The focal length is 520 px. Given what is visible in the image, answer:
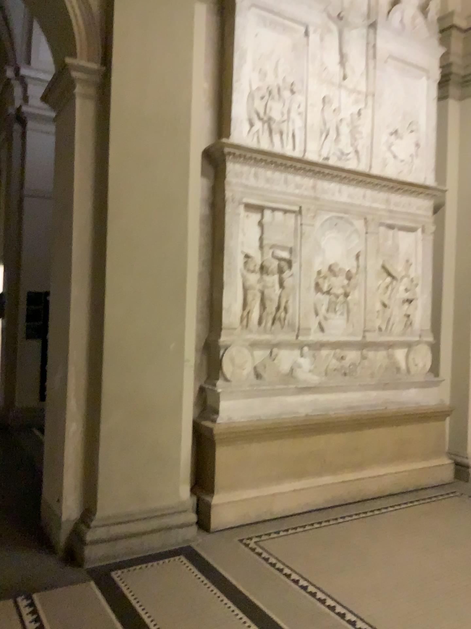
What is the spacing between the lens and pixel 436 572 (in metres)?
3.31

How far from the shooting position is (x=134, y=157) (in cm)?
349

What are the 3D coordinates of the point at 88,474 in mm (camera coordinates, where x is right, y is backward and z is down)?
(-972, -3486, 1106)

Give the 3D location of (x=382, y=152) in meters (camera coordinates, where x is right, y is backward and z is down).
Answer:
(1.41, -4.98, -1.47)

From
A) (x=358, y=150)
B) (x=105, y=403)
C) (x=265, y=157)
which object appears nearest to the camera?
(x=105, y=403)

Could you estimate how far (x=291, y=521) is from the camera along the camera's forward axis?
4.05m

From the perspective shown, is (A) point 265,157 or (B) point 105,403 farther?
(A) point 265,157

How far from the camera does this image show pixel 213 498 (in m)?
3.87

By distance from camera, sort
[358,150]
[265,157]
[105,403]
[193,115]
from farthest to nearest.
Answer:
[358,150], [265,157], [193,115], [105,403]

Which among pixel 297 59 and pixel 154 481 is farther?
pixel 297 59

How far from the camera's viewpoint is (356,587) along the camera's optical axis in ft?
10.1

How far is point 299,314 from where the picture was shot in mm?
4512

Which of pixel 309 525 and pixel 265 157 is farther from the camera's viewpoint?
pixel 265 157

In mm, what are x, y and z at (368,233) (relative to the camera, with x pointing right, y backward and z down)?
(1259, -4945, -699)

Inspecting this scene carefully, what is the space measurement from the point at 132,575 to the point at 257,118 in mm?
3416

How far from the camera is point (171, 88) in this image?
363 centimetres

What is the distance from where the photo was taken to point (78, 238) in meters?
3.58

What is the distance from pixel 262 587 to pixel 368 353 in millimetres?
2444

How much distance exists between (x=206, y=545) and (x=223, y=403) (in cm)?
100

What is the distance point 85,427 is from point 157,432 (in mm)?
476

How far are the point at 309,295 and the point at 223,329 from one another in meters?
0.90

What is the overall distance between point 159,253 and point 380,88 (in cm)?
290

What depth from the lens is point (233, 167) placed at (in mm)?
4121
